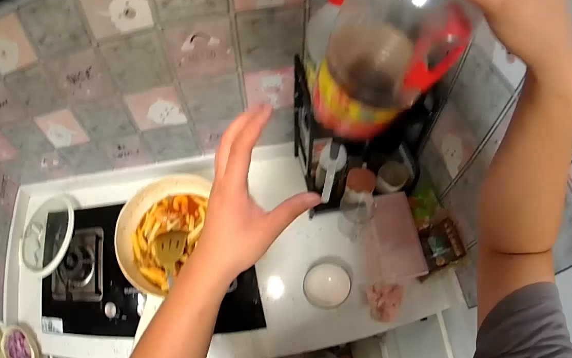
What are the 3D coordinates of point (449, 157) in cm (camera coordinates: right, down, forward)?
(38.1, -4.2, 66.6)

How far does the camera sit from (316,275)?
0.754 meters

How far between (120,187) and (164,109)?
0.372 m

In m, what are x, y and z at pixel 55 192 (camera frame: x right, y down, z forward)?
(-0.801, 0.072, 0.881)

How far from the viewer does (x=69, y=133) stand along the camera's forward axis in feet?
2.357

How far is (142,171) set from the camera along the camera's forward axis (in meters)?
0.928

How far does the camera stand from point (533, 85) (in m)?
0.167

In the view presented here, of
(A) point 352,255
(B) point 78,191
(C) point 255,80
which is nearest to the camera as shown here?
(C) point 255,80

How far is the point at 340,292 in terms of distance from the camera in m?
0.711

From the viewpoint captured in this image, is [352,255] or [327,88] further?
[352,255]

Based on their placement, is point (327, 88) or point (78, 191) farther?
point (78, 191)

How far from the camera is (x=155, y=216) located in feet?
2.499

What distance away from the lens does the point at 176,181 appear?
2.575 ft

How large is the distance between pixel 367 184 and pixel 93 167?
83.5 centimetres

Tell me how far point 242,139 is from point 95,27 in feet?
1.562

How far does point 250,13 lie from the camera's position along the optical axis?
1.819 feet

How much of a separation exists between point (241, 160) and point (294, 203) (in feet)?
0.204

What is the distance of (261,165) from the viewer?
94.9 cm

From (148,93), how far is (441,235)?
79.7 centimetres

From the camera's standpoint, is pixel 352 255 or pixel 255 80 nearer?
pixel 255 80

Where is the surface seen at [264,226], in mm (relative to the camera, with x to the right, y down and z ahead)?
(-20, 44, 288)

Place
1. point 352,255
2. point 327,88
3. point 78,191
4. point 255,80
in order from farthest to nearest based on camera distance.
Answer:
point 78,191, point 352,255, point 255,80, point 327,88

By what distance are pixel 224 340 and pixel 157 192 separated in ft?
1.353
